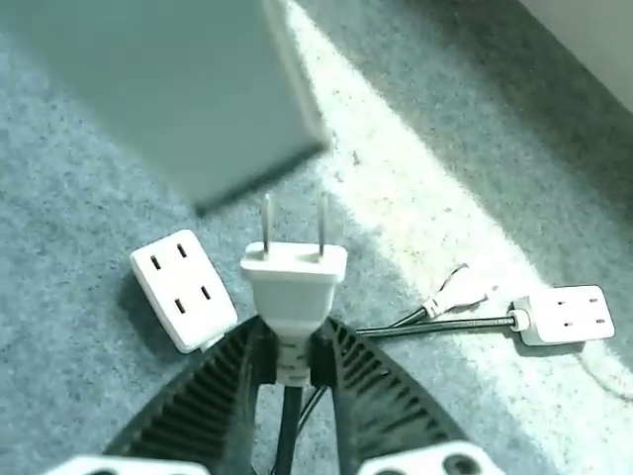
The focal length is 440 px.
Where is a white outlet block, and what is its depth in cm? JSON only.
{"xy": [183, 289], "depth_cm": 19.0}
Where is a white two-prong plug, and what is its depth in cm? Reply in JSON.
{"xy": [293, 277], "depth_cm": 9.5}
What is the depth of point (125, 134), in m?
0.225
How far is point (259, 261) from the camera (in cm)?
9.6
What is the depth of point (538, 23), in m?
0.356
